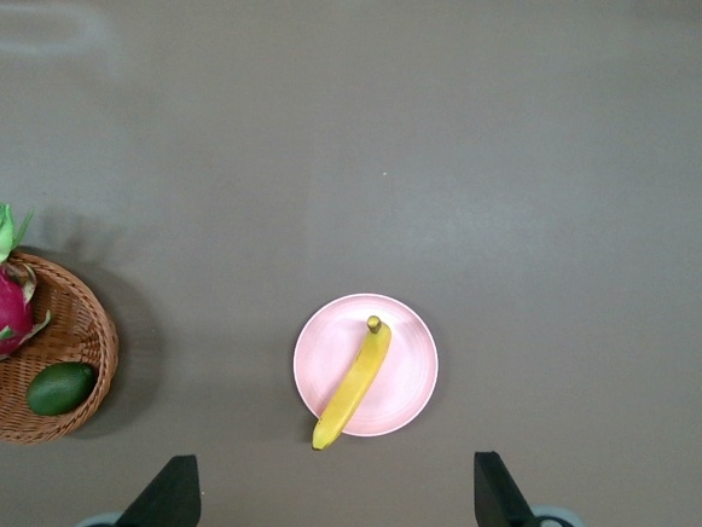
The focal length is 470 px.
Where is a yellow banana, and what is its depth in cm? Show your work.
Location: (354, 382)
Edges: (320, 450), (384, 324)
Span in pixels = sqrt((384 - 320)^2 + (450 - 324)^2) = 141 px
Real span: about 18.7 cm
Depth = focal length * real span / span in pixels = 470 * 18.7 / 141 = 62.3 cm
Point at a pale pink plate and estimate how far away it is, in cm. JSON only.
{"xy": [407, 364], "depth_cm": 65.6}
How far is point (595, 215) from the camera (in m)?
0.650
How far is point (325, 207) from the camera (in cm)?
65.5
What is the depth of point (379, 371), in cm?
65.8
